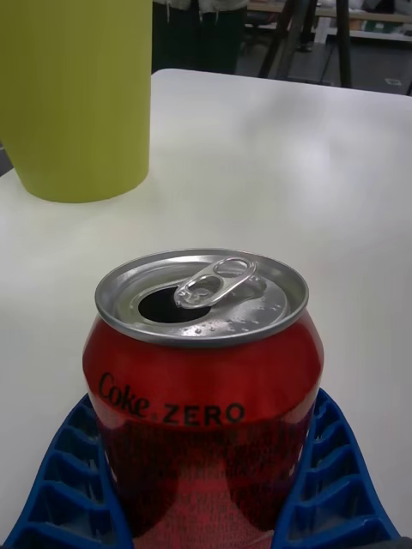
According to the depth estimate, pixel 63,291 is twenty-nine centimetres from the camera.
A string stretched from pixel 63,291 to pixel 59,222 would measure eleven centimetres.
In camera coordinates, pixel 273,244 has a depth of thirty-five centimetres.
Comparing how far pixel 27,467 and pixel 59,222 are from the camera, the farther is pixel 59,222.
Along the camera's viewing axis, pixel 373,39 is four hundred fourteen centimetres out.
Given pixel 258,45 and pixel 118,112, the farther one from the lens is pixel 258,45.
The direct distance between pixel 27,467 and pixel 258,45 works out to four hundred seventy centimetres.
